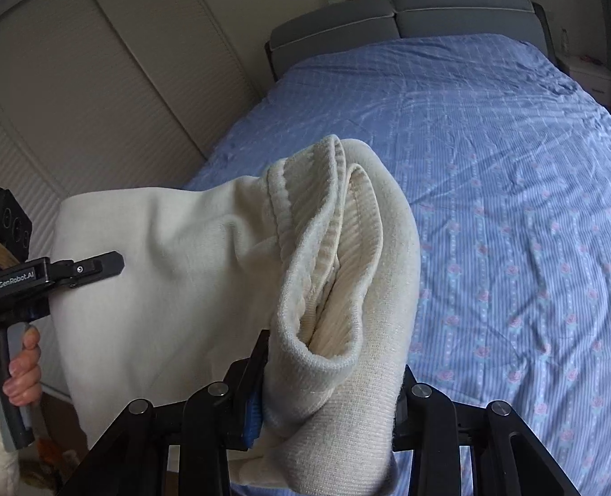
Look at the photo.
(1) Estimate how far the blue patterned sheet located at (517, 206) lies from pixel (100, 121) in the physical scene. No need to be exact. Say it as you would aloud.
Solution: One hundred eighty-seven centimetres.
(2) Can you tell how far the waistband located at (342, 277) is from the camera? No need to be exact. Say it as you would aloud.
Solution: Ten centimetres.
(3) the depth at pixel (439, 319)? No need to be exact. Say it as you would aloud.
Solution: Thirty-six centimetres.
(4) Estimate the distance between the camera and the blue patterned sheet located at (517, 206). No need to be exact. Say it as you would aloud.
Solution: Forty centimetres.
